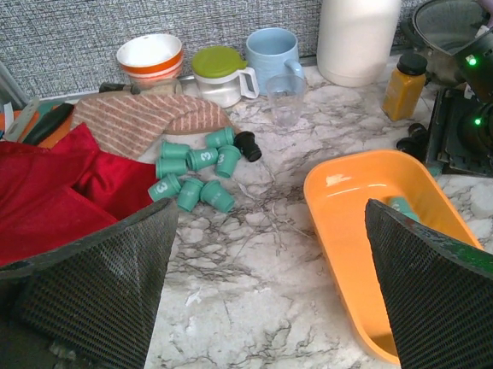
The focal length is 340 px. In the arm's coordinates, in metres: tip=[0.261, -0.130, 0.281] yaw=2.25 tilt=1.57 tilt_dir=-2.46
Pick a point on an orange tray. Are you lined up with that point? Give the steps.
Orange tray: at (340, 185)
Going straight down, the gripper lands at: (271, 343)
Gap right in the image ≈ 0.097 m
Gap up in the image ≈ 0.197 m
Image right, in the arm's axes = (cos(yaw), sin(yaw)) = (cos(2.25), sin(2.25)) = (-0.628, 0.778)
Image up, in the arm's axes = (-sin(yaw), cos(yaw)) = (-0.778, -0.628)
Move = gap right × image right + gap up × image up = 0.097 × (-0.628, 0.778) + 0.197 × (-0.778, -0.628) = (-0.214, -0.048) m
Goal = tip + move = (0.261, -0.130) + (-0.214, -0.048) = (0.047, -0.178) m
Length of the move = √((-0.214)² + (-0.048)²) = 0.219 m
Lined up (within 0.02 m)? 0.219 ≥ 0.02, so no
